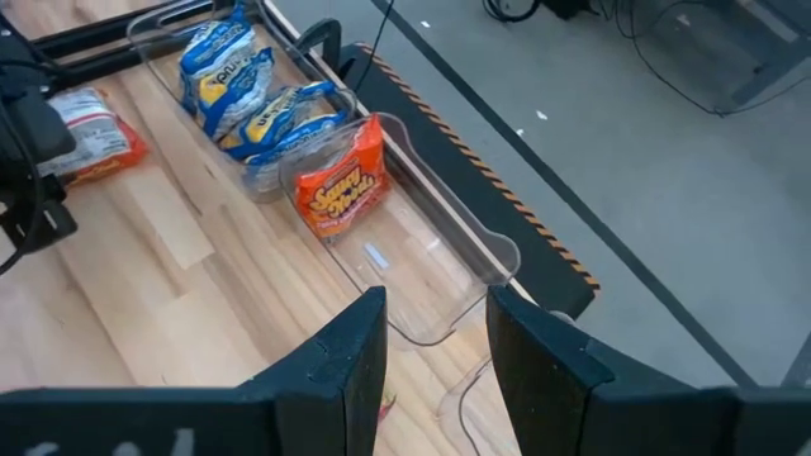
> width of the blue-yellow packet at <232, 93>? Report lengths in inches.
2.4
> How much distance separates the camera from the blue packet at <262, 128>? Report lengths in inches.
18.6
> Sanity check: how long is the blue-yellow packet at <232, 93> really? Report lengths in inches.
4.8
